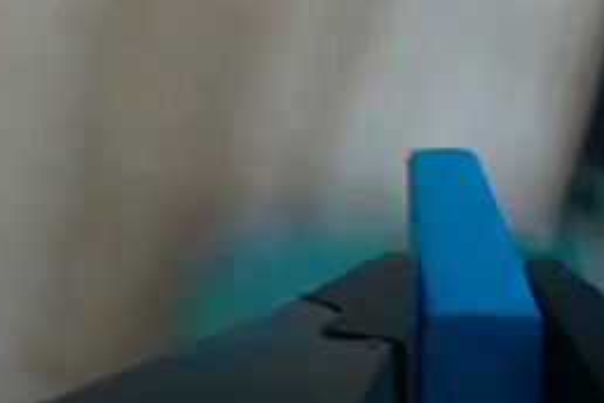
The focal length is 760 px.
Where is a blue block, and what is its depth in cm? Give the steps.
Position in the image: (481, 312)
Edge pixels: (423, 320), (540, 315)
Apparent span = √((540 - 423)² + (320 - 315)²) = 117 px
Actual span ≈ 1.3 cm
Depth = focal length × actual span / apparent span = 760 × 1.3 / 117 = 8.4 cm
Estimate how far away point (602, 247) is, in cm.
39.9
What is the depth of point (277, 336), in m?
0.074
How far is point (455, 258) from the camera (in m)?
0.099
